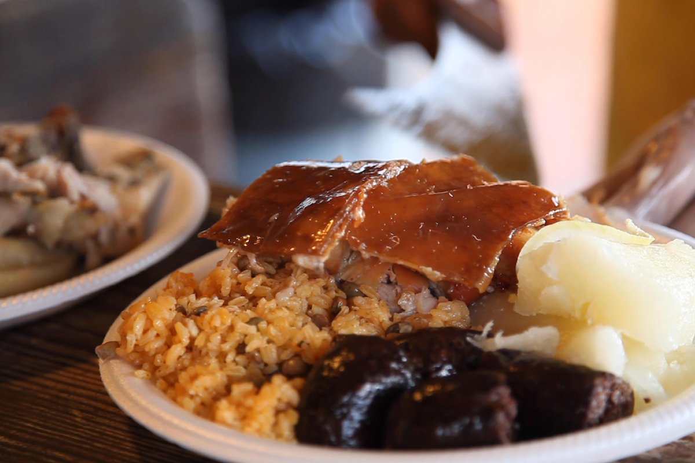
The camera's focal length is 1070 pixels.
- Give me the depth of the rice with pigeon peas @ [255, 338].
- It's 15.0 in away.
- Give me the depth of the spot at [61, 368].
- It's 18.1 in away.
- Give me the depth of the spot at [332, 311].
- It's 15.8 in away.
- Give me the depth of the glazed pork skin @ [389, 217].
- It's 15.9 in away.
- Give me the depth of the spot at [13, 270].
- It's 20.4 in away.
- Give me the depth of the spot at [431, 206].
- It's 16.2 in away.
